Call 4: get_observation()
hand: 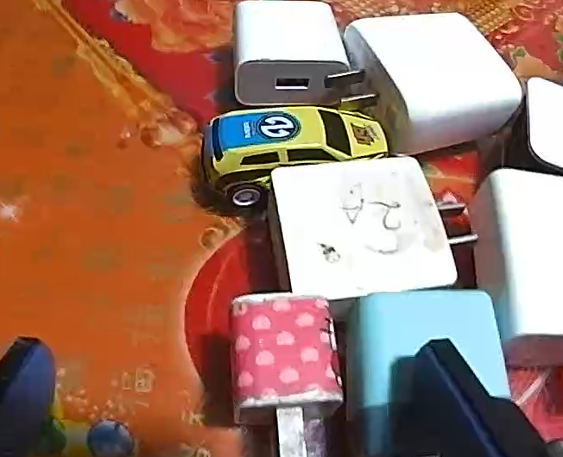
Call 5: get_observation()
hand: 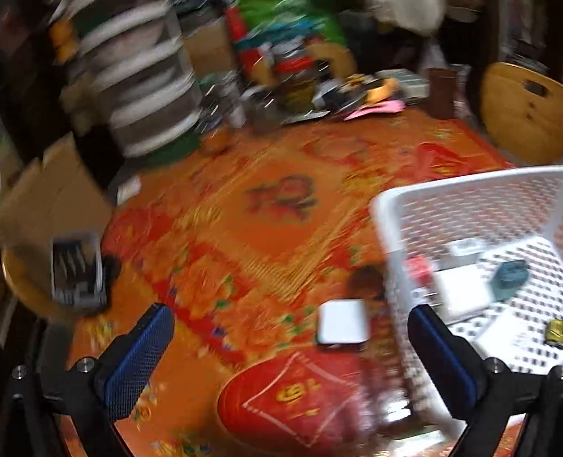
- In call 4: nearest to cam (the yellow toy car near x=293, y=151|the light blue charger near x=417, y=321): the light blue charger
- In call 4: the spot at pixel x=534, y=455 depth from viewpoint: 7.5 cm
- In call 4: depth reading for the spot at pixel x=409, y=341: 13.3 cm
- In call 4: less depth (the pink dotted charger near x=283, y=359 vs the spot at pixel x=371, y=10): the pink dotted charger near x=283, y=359
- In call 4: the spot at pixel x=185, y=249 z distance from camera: 17.9 cm
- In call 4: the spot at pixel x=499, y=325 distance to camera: 14.8 cm
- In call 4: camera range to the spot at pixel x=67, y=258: 17.2 cm
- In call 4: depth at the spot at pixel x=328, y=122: 17.9 cm
